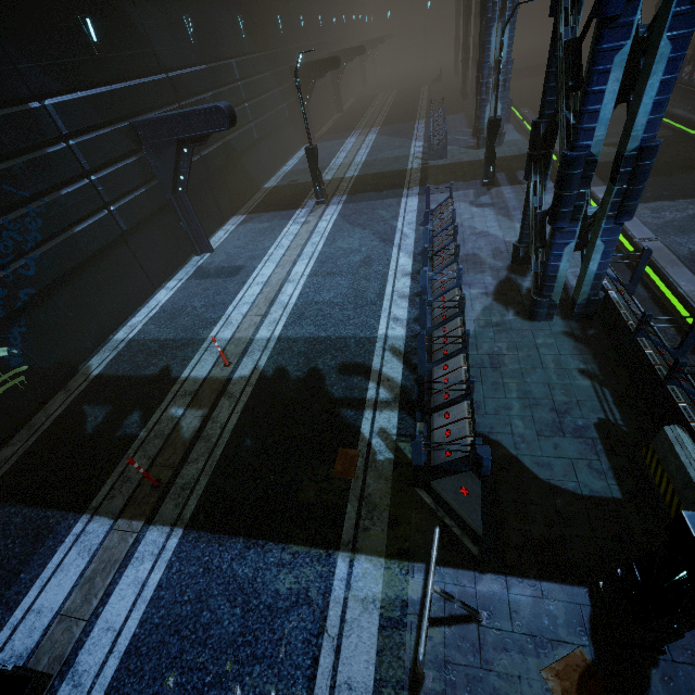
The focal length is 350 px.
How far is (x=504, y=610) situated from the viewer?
451cm

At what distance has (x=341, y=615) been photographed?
477 centimetres

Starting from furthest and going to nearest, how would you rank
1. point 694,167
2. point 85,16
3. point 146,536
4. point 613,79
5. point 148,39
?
point 694,167 > point 148,39 > point 85,16 > point 146,536 > point 613,79

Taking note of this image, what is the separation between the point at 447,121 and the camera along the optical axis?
25281 mm

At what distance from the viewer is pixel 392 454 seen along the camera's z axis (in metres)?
6.43

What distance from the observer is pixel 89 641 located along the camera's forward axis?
5082 millimetres

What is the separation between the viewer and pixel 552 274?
24.4 feet

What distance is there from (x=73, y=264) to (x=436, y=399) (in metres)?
10.6

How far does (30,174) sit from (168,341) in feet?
17.2

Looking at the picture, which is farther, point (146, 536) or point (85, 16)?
point (85, 16)

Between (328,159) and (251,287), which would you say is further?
(328,159)

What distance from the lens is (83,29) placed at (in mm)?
10383

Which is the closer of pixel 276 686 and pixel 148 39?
pixel 276 686

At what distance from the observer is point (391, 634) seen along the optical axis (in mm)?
4527

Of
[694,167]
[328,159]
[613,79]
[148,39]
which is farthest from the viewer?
[328,159]

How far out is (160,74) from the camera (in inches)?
534

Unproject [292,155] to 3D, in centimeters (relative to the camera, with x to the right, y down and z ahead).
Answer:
(-404, -1413, 2561)

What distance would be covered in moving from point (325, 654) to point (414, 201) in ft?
50.0

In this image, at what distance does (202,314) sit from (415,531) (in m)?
9.10

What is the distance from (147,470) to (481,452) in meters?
6.50

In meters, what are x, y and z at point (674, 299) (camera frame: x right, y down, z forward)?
(8.76, -1.29, 9.30)

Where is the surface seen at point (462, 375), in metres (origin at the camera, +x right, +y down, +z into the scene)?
(2.17, 0.53, 6.59)

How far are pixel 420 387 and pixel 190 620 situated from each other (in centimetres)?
494
